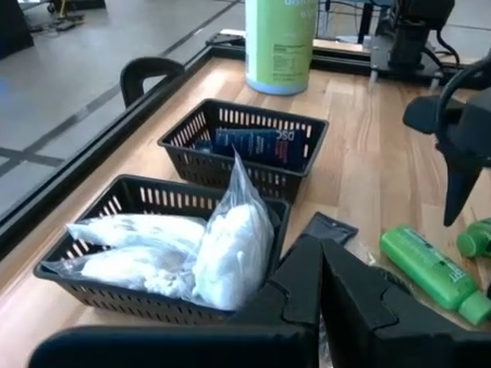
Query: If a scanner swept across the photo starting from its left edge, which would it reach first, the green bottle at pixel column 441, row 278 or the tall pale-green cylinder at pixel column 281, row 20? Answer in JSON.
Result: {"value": "the tall pale-green cylinder"}
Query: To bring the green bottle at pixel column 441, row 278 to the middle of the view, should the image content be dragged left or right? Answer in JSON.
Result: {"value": "left"}
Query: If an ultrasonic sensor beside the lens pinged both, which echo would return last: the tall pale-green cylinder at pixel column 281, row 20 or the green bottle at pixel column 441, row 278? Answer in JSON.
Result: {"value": "the tall pale-green cylinder"}
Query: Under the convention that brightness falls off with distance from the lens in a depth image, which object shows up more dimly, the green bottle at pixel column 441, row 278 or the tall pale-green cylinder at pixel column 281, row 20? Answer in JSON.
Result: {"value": "the tall pale-green cylinder"}
